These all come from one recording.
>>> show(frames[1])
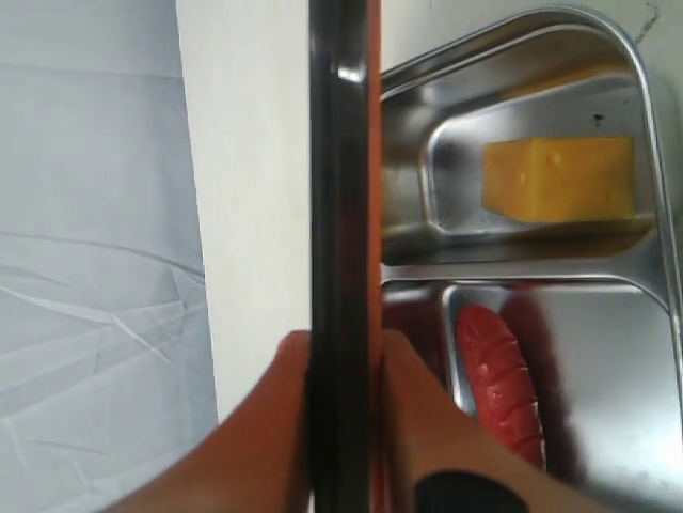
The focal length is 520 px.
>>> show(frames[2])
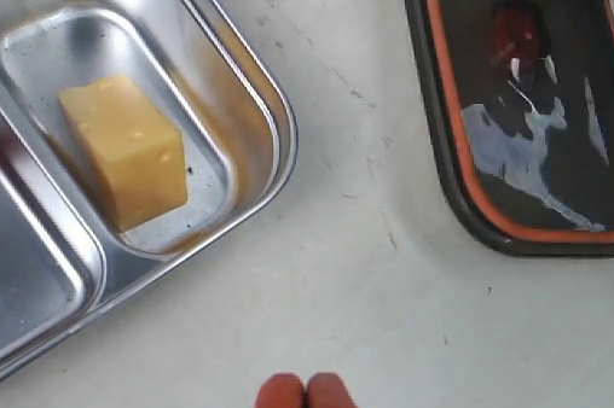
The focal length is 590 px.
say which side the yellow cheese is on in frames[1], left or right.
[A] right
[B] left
[A] right
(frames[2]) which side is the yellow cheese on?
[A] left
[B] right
[A] left
